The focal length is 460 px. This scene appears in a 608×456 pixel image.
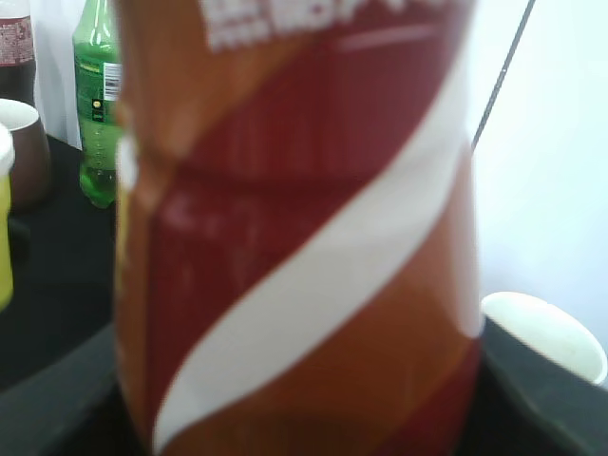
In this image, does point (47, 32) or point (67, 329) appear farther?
point (47, 32)

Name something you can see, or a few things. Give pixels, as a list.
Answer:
- red-labelled bottle (295,229)

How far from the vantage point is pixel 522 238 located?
39.2 cm

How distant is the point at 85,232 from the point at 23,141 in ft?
0.297

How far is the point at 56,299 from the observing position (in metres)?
0.328

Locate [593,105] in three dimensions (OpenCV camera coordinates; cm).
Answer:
(20.1, -7.3, 32.9)

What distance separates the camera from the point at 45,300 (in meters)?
0.325

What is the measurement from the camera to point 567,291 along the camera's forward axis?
1.289ft

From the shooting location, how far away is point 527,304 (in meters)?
0.337

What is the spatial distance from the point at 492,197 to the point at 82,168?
0.365 meters

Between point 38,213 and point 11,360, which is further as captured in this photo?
point 38,213

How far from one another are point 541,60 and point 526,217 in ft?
0.404

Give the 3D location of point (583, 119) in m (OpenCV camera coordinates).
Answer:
(0.198, -0.065, 0.335)

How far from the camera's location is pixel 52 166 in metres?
0.479

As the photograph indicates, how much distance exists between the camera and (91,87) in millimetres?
374

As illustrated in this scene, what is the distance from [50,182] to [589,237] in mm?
468

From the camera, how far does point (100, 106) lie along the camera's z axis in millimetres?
381
